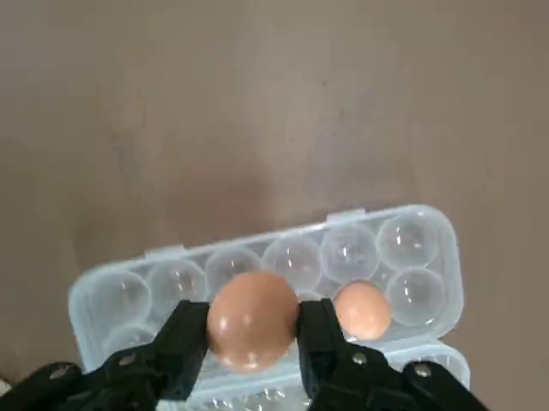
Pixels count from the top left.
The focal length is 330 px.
How far apart, point to point, are the egg at column 253, row 319 and point column 449, row 306?
Answer:
It comes to 8.5 inches.
Depth estimate for the egg at column 253, row 319, please.
Answer:
The camera is 4.6 inches from the egg at column 253, row 319.
Point column 246, row 328 is it farther from camera than point column 467, row 211?
Answer:
nope
In this photo, does point column 449, row 306 lie less than 4 inches from the point the shot was taken from?
Answer:
nope
If you stretched a string from point column 428, row 244 straight to point column 189, row 293, how long would it be?
Answer:
~8.1 inches
Tell me the distance from the camera to point column 189, row 293.
Answer:
Roughly 11.2 inches from the viewpoint.
